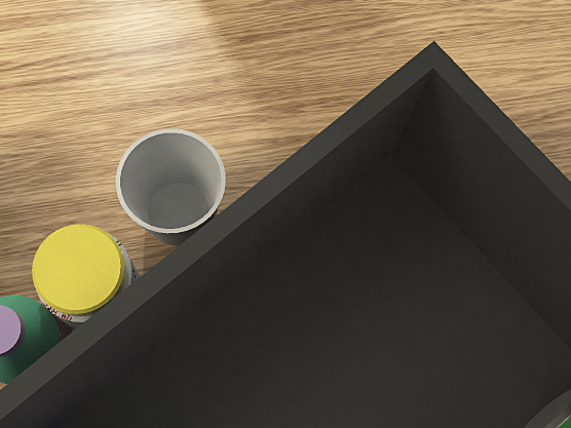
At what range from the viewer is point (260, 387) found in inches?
26.31

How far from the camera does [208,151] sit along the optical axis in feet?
2.06

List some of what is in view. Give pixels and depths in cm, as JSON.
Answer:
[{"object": "bottle", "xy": [12, 336], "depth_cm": 54.1}, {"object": "cup", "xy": [170, 184], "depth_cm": 70.4}, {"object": "jar", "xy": [80, 272], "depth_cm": 55.3}]

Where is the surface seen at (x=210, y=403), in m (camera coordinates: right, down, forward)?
(-0.055, 0.139, 0.664)

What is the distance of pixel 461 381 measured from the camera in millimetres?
676

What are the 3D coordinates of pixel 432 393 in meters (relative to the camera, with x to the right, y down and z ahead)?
(0.109, 0.133, 0.673)

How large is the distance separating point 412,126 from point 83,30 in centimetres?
28.6

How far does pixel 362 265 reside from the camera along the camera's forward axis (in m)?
0.70

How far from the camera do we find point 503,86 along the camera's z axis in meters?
0.74

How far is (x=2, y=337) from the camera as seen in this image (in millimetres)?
540

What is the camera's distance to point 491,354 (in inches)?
26.87

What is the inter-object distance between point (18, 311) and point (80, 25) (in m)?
0.28

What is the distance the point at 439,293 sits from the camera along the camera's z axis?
0.69 metres
